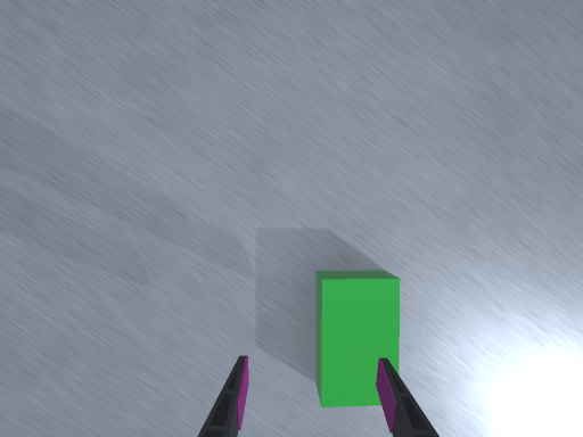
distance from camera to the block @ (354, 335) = 0.175 m
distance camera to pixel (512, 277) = 0.204 m
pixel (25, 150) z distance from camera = 0.185 m
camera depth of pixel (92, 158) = 0.188 m
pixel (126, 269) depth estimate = 0.190 m
